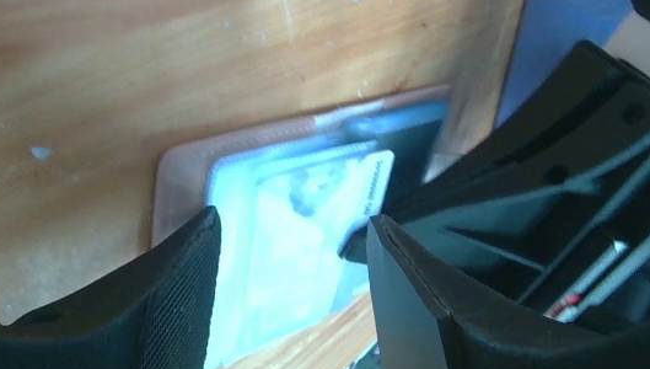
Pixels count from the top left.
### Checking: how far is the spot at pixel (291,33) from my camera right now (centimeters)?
14.9 cm

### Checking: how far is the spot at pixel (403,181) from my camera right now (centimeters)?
23.4 cm

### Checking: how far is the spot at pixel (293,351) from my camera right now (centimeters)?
26.4 cm

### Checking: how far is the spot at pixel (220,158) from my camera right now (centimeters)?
14.9 cm

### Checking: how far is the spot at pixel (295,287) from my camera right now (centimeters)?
20.2 cm

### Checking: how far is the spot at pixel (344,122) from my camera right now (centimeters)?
19.2 cm

